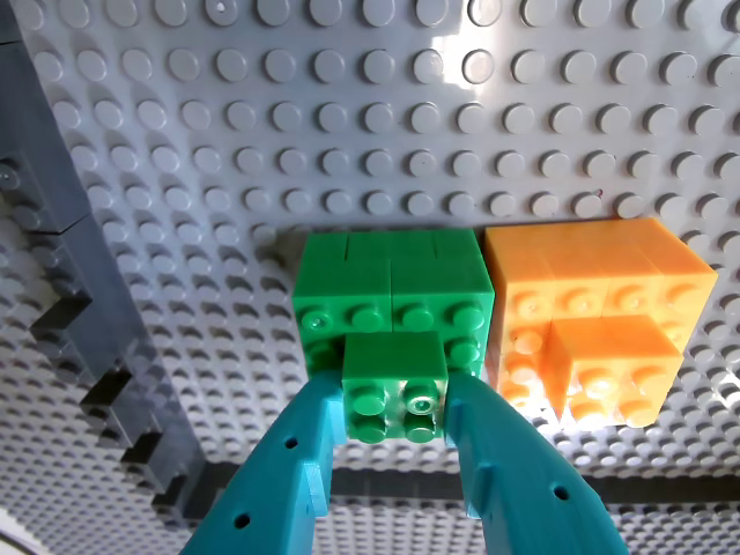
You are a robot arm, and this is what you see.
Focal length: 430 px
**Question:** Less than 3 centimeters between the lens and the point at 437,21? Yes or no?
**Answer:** no

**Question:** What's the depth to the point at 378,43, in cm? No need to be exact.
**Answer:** Depth: 7 centimeters.

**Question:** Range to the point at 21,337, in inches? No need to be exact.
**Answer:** Somewhere near 4 inches.

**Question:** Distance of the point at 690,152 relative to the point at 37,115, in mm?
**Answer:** approx 108 millimeters

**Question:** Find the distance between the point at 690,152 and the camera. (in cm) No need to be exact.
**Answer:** It's roughly 7 centimeters from the lens.

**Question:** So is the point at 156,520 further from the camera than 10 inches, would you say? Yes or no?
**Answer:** no

